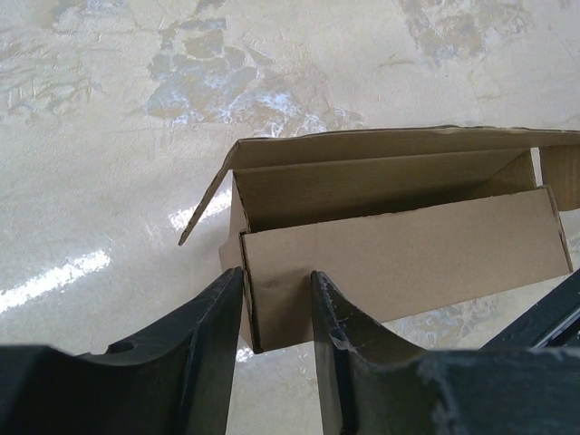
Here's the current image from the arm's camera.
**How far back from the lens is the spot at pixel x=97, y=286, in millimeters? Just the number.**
210

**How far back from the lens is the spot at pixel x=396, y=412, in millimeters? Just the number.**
44

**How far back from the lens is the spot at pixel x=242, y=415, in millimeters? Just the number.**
222

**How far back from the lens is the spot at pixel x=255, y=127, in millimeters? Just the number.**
251

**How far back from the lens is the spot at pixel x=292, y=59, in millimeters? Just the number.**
266

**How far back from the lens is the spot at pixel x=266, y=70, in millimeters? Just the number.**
259

